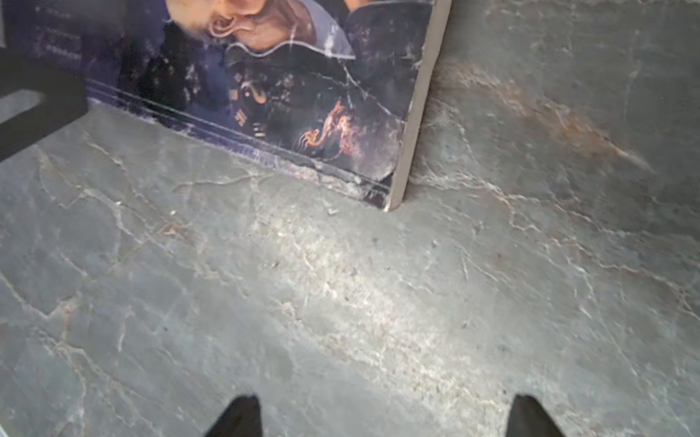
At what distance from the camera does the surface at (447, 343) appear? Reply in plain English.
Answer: I'd estimate 0.188 m.
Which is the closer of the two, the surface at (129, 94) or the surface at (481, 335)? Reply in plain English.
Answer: The surface at (481, 335).
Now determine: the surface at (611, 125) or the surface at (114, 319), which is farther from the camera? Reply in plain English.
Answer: That's the surface at (114, 319).
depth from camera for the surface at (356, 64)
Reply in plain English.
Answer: About 0.168 m.
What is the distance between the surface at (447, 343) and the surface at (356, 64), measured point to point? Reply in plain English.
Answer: That's roughly 0.101 m.
